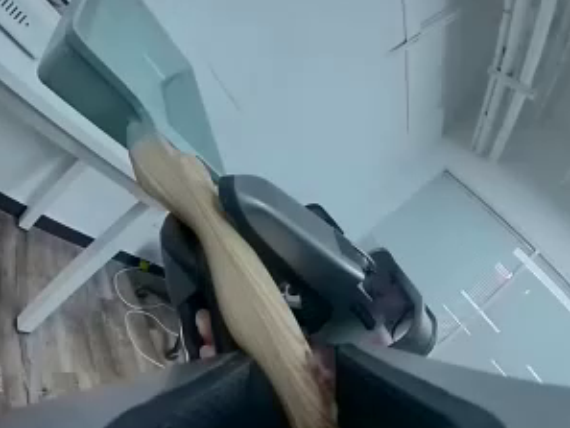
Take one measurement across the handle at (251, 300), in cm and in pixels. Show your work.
Actual size ~ 2.3 cm
Edge pixels: (223, 317), (277, 287)
Apparent size = sqrt((277 - 223)**2 + (317 - 287)**2) = 62 px
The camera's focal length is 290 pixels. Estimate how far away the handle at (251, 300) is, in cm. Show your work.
Depth = focal length * actual size / apparent size = 290 * 2.3 / 62 = 10.8 cm
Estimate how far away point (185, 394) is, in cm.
7.2
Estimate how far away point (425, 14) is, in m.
1.541
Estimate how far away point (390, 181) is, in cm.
275.5
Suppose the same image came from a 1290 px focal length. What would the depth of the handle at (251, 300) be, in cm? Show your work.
Depth = focal length * actual size / apparent size = 1290 * 2.3 / 62 = 47.9 cm
